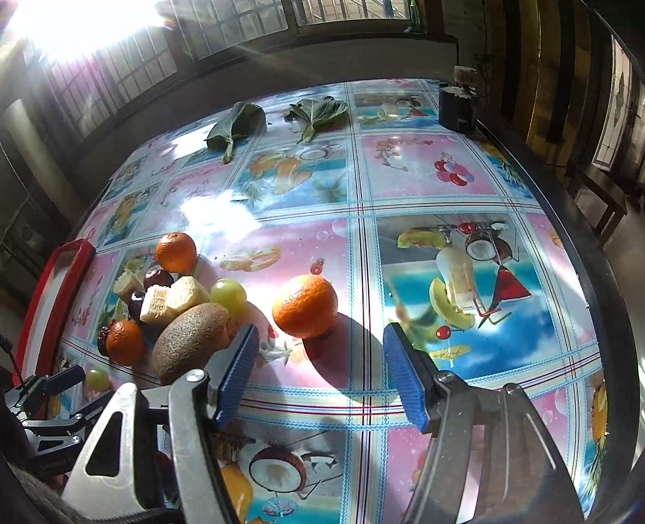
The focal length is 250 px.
| the mandarin at (305, 304) measured width | 3.3 centimeters |
| the kiwi distance from viewpoint | 11.4 centimeters |
| depth reading for the mandarin at (305, 304) | 12.4 centimeters |
